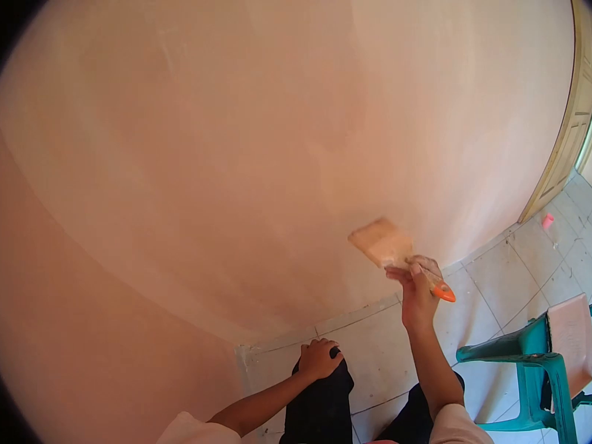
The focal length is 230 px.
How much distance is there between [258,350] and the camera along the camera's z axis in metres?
0.912

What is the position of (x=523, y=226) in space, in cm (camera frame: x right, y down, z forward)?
(137.6, 2.2, 86.2)

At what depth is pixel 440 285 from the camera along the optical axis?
302mm

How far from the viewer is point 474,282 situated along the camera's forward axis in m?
0.818

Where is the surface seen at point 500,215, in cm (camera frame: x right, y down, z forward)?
(92.6, -3.4, 72.7)

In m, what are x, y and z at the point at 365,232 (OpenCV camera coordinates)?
(0.125, 0.019, 0.401)

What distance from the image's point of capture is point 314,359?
53.7 centimetres

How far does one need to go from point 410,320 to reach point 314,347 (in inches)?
13.64

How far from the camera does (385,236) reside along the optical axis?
15.33 inches

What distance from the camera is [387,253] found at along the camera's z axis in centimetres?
36.3

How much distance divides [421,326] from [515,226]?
4.042ft

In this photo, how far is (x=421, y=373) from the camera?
0.337 meters

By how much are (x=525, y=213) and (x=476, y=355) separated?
0.920m

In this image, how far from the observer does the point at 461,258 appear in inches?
34.37

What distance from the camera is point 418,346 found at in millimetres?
330
